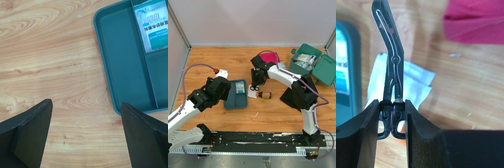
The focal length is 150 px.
### Using depth, how far is the spot at <491, 14> from the spot at <392, 127>?
Options: 4.8 inches | 2.3 inches
4.8 inches

### please estimate depth for the spot at <501, 20>
Options: 4.2 inches | 2.5 inches
4.2 inches

### What is the depth value of the spot at <480, 110>?
Options: 14.5 inches | 1.9 inches | 3.7 inches | 7.3 inches
7.3 inches

### For this image, determine the depth of the spot at <345, 119>.
Options: 9.3 inches | 5.5 inches
9.3 inches

### The spot at <392, 127> vs the spot at <418, 59>, which is nearer the lens?
Options: the spot at <418, 59> | the spot at <392, 127>
the spot at <392, 127>

